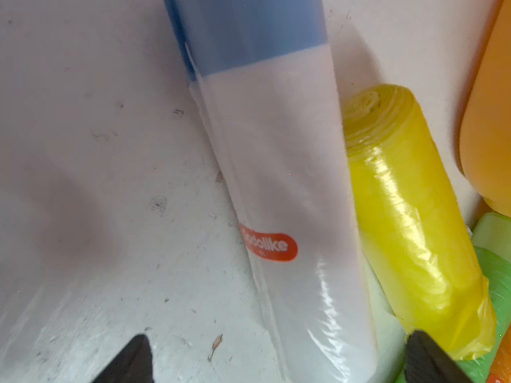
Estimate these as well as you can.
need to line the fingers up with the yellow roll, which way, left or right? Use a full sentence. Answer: Aligning the TCP with the yellow roll requires a shift to the right.
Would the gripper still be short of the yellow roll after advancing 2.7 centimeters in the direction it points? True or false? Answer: True
